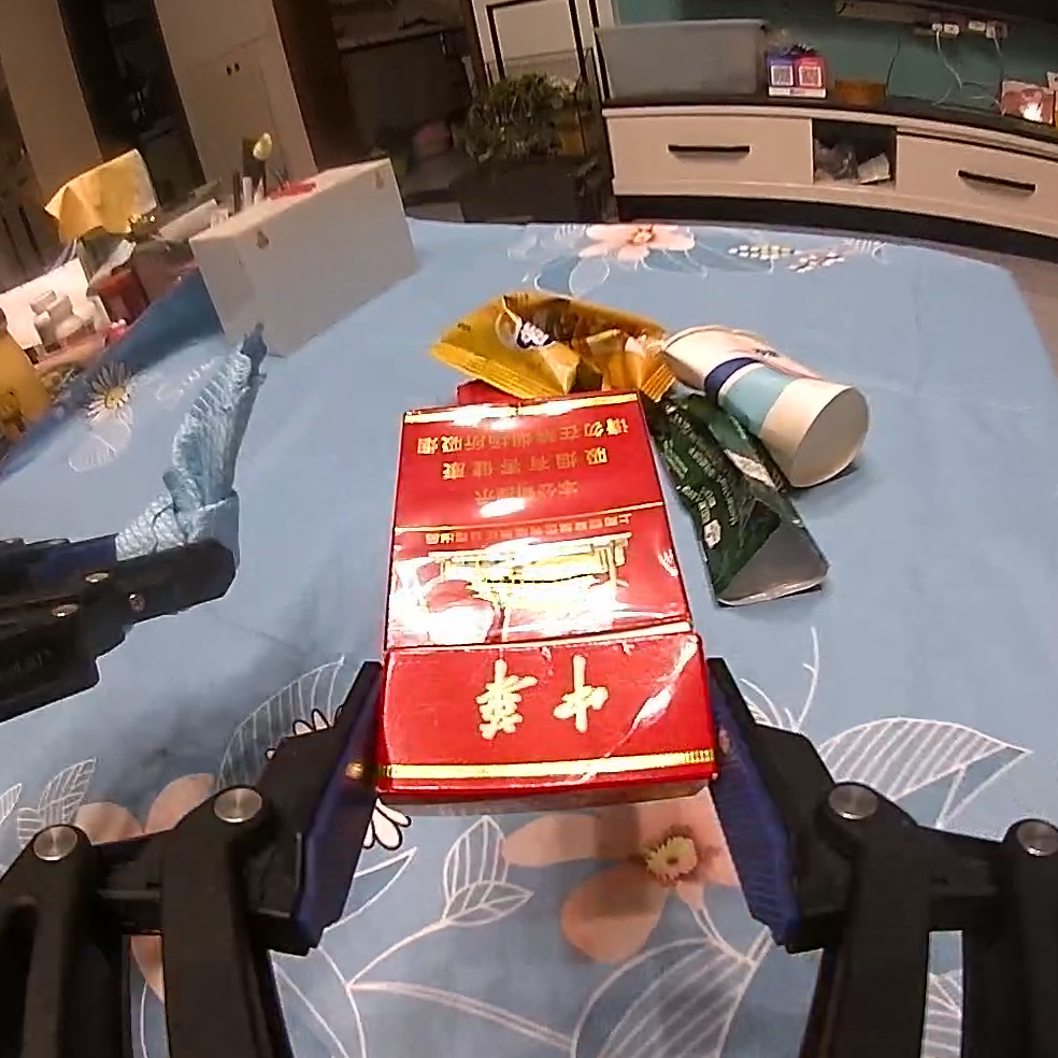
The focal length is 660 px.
A helper must lay a rope straight from the camera to one object. Which requires the longest rope, the yellow strip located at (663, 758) or the green wrapper located at (759, 549)?
A. the green wrapper B. the yellow strip

A. the green wrapper

Which side should I shove the green wrapper located at (759, 549) from, right or left, so it slides out of the frame across the more distant side edge?
A. left B. right

B. right

Would a small pan to the left move the green wrapper located at (759, 549) closer to the edge of the picture?
A. yes B. no

A. yes

Which of the green wrapper located at (759, 549) or the yellow strip could a straight wire from the camera reach only using the longer length?
A. the green wrapper B. the yellow strip

A. the green wrapper

Printing this photo line by line beginning at the top, would the yellow strip start printing earlier than the green wrapper located at (759, 549)?
A. no B. yes

A. no

